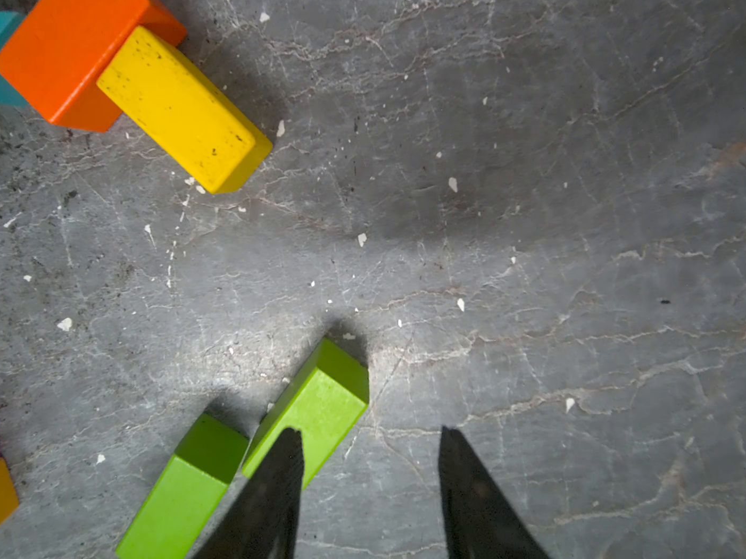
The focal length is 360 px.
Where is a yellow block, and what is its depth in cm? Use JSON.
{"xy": [151, 81], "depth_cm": 13.7}
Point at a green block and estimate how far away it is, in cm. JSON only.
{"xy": [187, 493], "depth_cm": 16.3}
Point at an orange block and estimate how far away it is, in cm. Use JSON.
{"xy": [63, 46], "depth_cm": 13.3}
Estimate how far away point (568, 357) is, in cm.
18.8
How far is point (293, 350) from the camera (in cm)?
18.5
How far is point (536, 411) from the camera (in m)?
0.192
